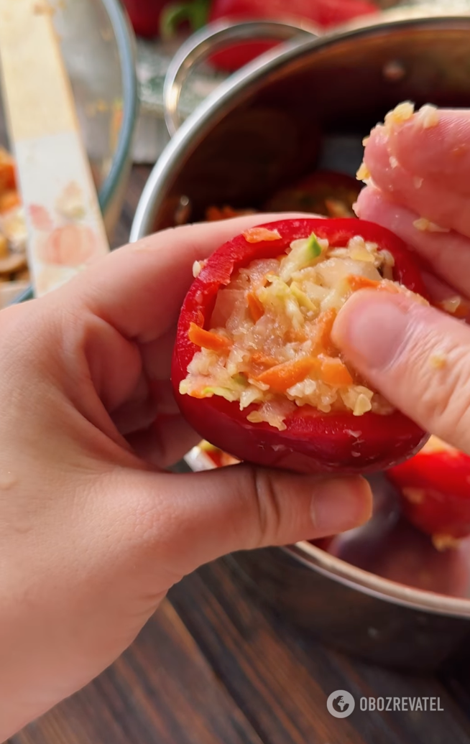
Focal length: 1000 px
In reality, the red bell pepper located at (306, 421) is 7 centimetres wide.
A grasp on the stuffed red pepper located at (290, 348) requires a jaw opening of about 7 centimetres.
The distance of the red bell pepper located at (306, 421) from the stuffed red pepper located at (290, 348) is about 2 centimetres.
